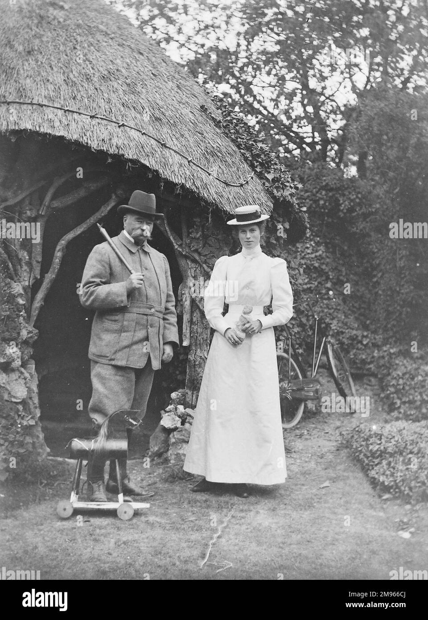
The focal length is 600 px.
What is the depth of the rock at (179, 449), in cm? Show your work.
Endpoints: (179, 429), (173, 464)
True size ≈ 30.9 cm
Size in pixels = √((179 − 173)² + (464 − 429)²) = 36 px
Distance from the camera = focal length × true size ÷ size in pixels = 600 × 30.9 ÷ 36 = 515.0 cm
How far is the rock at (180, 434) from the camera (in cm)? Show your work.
Endpoints: (171, 434), (190, 434)
True size ≈ 16.8 cm
Size in pixels = 190 − 171 = 19 px
Distance from the camera = focal length × true size ÷ size in pixels = 600 × 16.8 ÷ 19 = 530.5 cm
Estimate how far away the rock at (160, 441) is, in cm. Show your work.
Endpoints: (159, 423), (152, 459)
True size ≈ 32.8 cm
Size in pixels = √((159 − 152)² + (459 − 423)²) = 37 px
Distance from the camera = focal length × true size ÷ size in pixels = 600 × 32.8 ÷ 37 = 531.9 cm
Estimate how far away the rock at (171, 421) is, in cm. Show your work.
Endpoints: (160, 420), (181, 420)
True size ≈ 18.8 cm
Size in pixels = 181 − 160 = 21 px
Distance from the camera = focal length × true size ÷ size in pixels = 600 × 18.8 ÷ 21 = 537.1 cm
